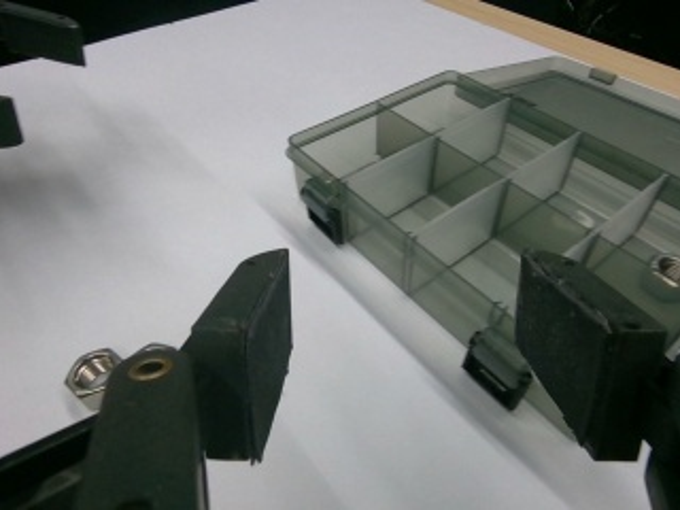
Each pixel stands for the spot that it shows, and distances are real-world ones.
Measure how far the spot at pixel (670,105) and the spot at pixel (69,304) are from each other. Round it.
I get 0.40 metres.
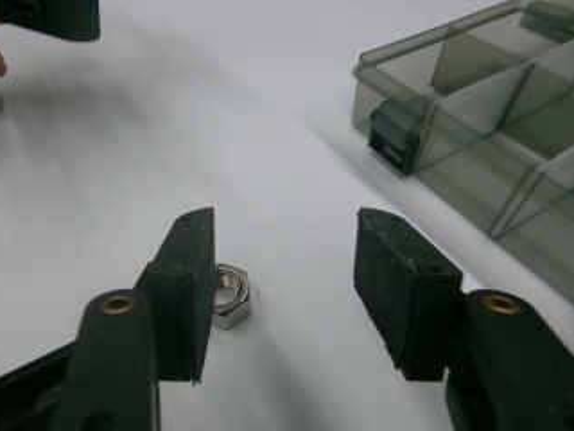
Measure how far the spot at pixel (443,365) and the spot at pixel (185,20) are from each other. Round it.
I get 0.33 metres.
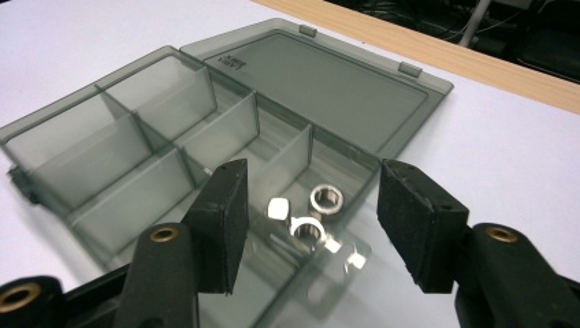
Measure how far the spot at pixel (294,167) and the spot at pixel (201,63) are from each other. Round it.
I get 0.11 metres.
